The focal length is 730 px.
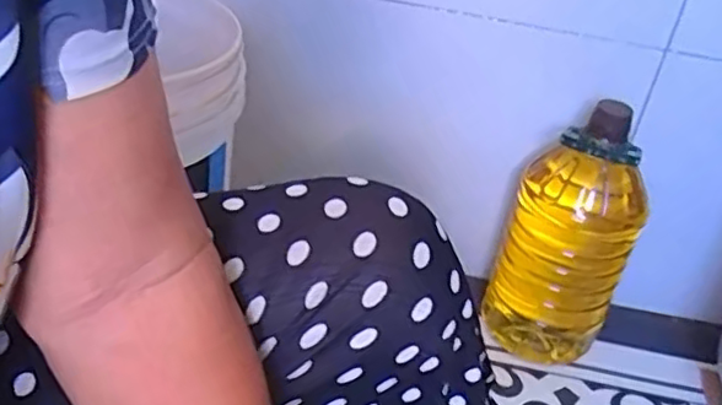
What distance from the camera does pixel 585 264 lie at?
0.901m

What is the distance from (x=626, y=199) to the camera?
0.854 m

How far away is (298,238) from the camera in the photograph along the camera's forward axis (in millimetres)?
422

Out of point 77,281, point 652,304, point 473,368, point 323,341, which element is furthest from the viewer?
point 652,304

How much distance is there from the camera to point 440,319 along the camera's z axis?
44.8 centimetres

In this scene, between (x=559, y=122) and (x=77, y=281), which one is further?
(x=559, y=122)

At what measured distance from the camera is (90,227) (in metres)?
0.324

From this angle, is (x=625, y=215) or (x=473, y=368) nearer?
(x=473, y=368)

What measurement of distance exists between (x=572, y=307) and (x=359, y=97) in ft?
1.258

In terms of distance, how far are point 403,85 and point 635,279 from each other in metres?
0.542

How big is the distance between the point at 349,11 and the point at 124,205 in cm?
63.1

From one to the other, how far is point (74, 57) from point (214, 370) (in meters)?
0.164

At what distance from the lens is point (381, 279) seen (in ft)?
1.369

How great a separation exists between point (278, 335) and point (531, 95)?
1.964ft

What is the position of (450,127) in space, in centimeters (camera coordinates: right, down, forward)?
(11.4, -9.6, 93.6)

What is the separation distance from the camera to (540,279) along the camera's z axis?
0.934 metres

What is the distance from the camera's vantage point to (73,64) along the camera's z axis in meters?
0.280

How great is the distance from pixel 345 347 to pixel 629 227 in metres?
0.540

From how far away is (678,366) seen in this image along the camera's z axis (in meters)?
1.008

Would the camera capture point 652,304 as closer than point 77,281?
No

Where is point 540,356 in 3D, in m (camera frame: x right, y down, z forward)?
(0.240, 0.206, 0.980)

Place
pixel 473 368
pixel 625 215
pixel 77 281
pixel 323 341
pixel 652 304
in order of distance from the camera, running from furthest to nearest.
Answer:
pixel 652 304, pixel 625 215, pixel 473 368, pixel 323 341, pixel 77 281

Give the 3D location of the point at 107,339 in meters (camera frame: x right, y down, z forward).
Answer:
(-0.119, 0.064, 0.346)
